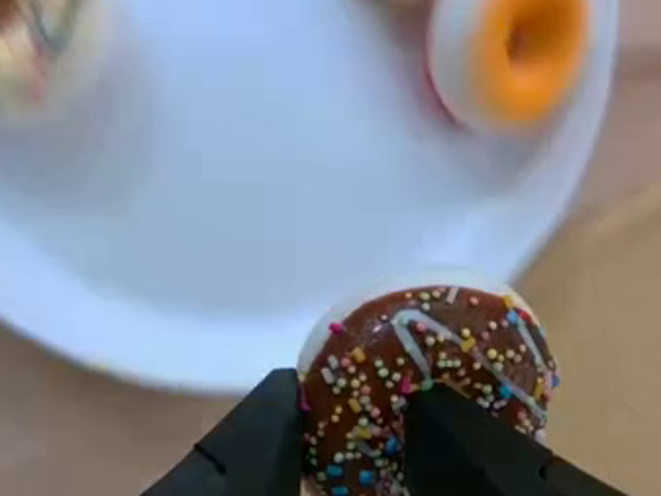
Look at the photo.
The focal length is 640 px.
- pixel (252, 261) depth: 170 mm
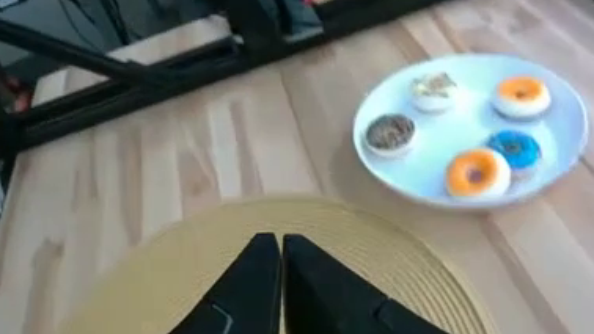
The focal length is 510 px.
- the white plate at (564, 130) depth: 464 mm
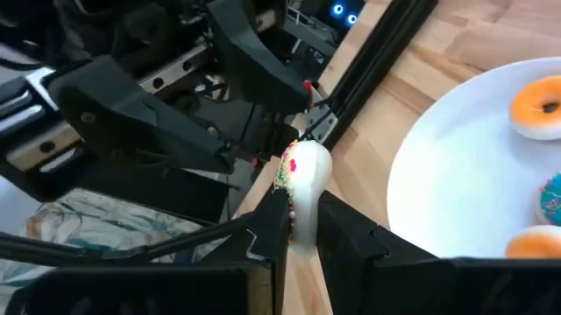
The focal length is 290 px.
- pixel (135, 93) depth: 129 mm
